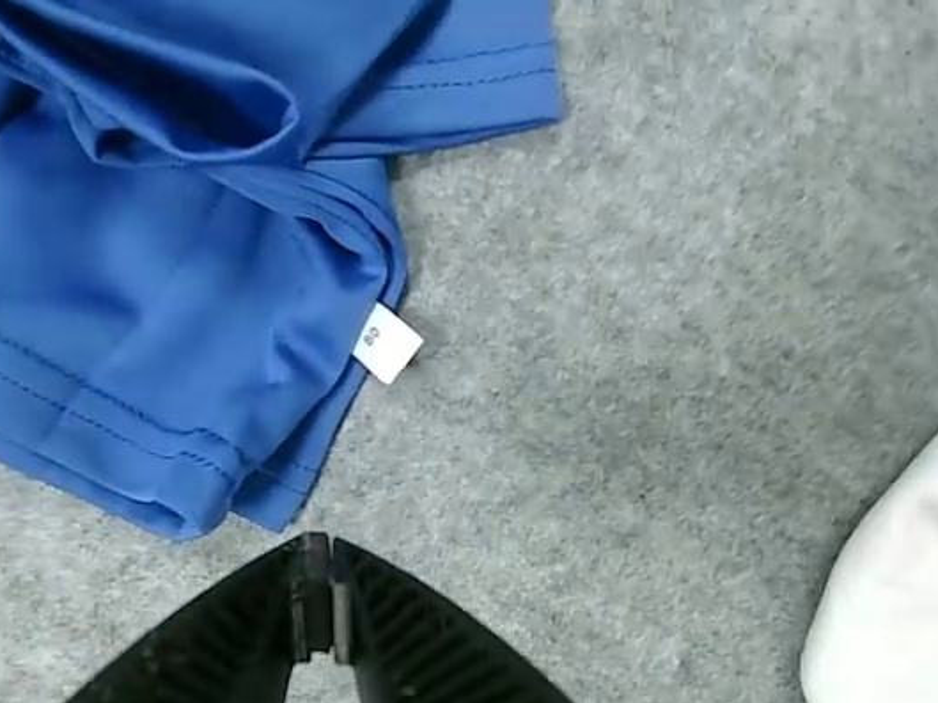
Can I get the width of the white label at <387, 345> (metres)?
0.014 m
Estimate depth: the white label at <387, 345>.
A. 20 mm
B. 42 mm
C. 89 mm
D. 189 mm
D. 189 mm
